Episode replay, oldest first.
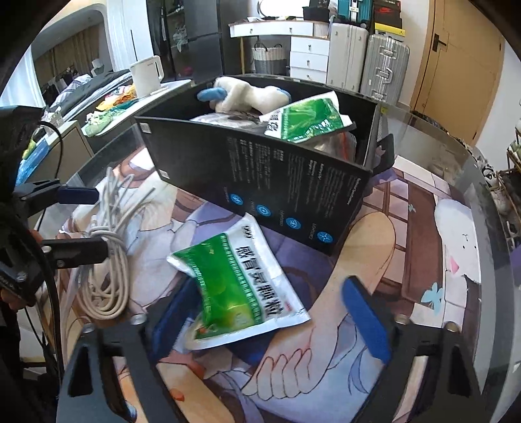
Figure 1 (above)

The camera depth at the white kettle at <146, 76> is 0.642 meters.
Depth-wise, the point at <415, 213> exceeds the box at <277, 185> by 0.052 meters.
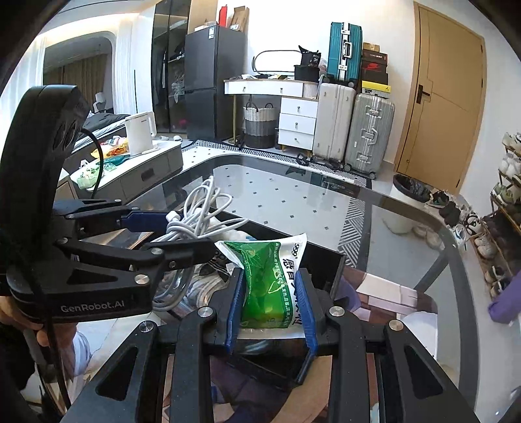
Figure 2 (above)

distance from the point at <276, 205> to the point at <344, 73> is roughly 1.587 meters
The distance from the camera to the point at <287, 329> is 0.102 meters.
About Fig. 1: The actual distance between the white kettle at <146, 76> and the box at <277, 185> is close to 1.105 meters.
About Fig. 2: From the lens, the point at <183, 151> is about 1.886 meters away.
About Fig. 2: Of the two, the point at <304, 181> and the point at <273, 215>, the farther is the point at <304, 181>.
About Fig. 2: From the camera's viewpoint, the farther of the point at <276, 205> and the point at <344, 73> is the point at <344, 73>.
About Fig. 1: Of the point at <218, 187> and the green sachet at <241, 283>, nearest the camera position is the green sachet at <241, 283>.
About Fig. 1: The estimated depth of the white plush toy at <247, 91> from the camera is 0.153 meters.
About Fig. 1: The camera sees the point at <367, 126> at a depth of 0.142 meters.
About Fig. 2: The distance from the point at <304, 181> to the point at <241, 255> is 0.373 meters.
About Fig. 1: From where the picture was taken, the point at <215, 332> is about 0.094 meters away.
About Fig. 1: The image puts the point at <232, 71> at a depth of 1.670 meters.
